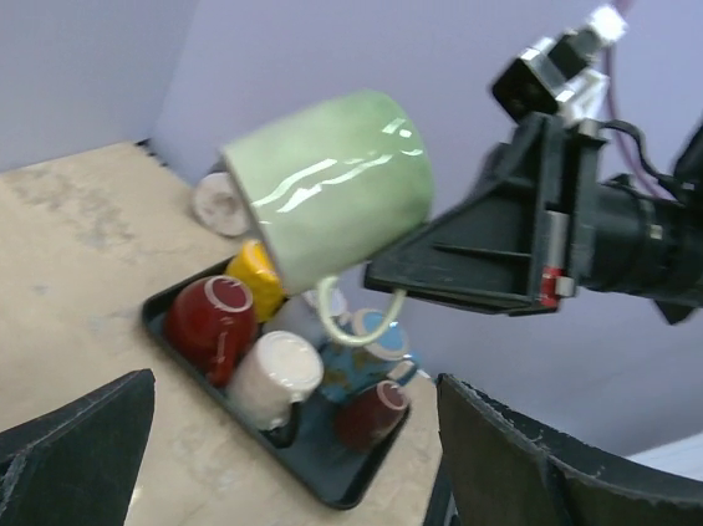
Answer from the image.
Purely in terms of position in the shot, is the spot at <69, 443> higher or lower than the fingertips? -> lower
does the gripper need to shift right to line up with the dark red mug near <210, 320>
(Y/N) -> N
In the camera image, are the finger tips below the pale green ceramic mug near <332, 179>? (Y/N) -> Y
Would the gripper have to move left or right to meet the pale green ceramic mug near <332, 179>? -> right
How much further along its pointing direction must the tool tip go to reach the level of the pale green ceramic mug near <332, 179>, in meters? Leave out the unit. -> 0.107
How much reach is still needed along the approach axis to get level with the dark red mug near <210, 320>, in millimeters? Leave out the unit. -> 274
